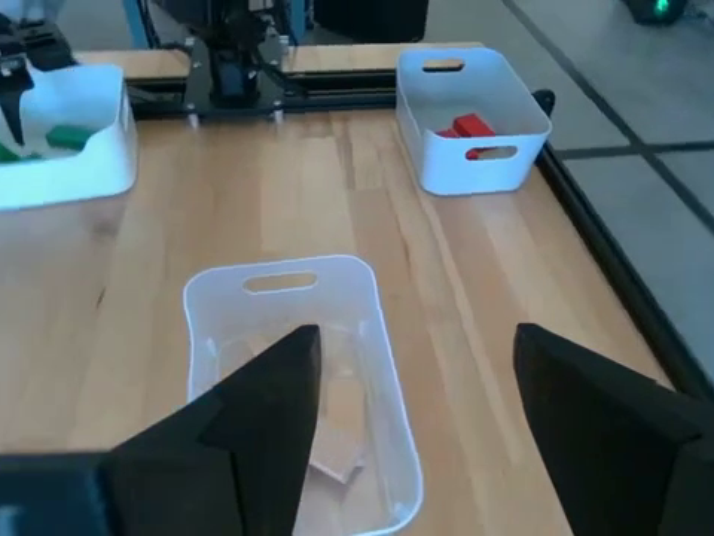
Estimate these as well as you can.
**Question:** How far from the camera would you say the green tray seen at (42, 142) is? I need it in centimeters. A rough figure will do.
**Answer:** 59 cm.

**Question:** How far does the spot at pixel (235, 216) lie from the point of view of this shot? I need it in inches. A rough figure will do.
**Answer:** 20 in.

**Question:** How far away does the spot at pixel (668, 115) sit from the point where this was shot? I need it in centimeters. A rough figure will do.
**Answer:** 214 cm.

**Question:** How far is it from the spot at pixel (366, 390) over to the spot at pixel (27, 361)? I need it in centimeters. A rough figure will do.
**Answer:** 28 cm.

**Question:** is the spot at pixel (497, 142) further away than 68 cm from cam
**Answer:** No.

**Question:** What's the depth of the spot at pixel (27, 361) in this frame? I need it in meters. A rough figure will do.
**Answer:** 0.40 m.

